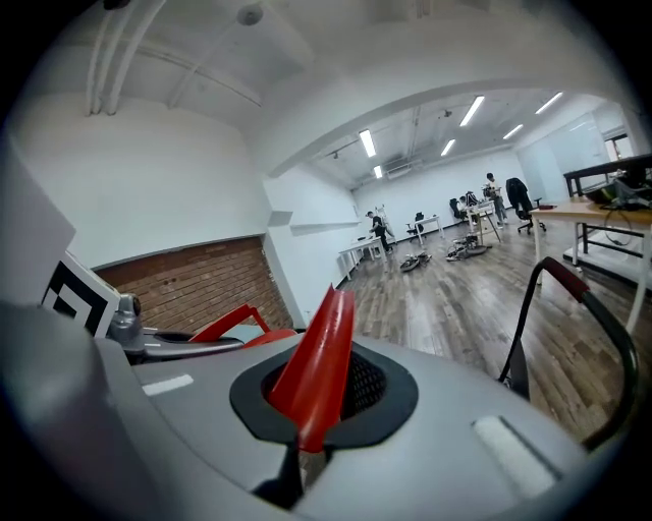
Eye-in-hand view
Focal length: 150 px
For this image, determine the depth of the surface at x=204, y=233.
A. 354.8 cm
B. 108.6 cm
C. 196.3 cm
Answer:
B
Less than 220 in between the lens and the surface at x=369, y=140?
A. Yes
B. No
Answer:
A
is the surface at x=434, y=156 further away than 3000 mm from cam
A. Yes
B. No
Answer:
A
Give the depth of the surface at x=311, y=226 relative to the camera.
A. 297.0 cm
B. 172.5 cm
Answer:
A
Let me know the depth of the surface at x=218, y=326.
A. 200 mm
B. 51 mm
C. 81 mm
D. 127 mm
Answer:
D
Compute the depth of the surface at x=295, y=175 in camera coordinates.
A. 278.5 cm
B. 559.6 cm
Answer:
A
